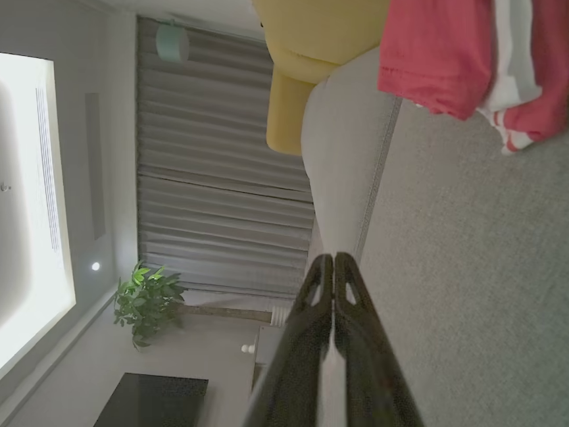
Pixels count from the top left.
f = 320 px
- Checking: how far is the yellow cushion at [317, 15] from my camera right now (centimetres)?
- 75.2 centimeters or so.
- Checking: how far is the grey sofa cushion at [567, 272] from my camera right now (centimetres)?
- 11.6 centimeters or so.
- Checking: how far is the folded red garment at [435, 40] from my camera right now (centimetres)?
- 18.4 centimeters or so.
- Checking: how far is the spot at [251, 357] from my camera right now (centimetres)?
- 328.3 centimeters or so.
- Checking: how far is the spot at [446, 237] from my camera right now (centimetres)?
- 20.2 centimeters or so.
